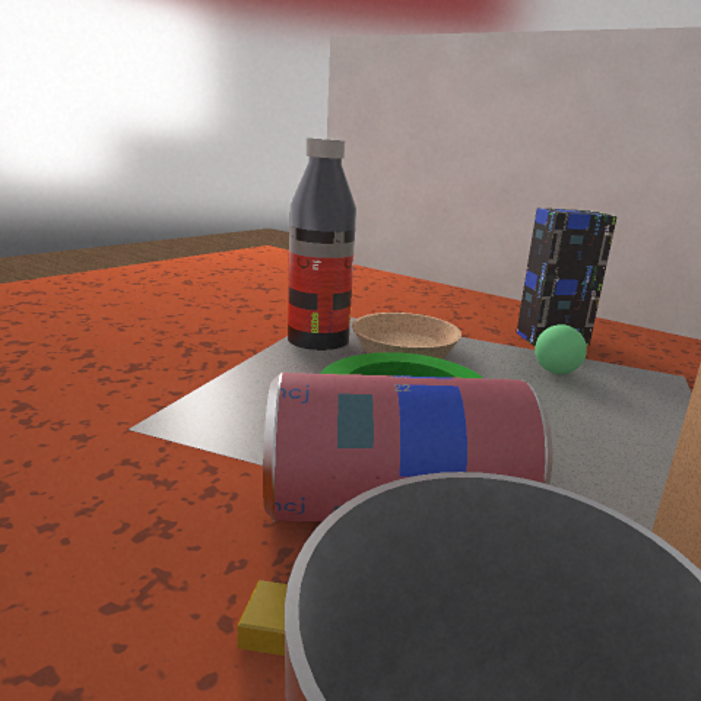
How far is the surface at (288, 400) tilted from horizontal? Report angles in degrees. 26 degrees
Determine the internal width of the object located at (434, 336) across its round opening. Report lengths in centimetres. 8.7 cm
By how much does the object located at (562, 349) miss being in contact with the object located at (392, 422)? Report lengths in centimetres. 15.5 cm
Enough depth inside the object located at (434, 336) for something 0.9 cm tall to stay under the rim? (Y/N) Y
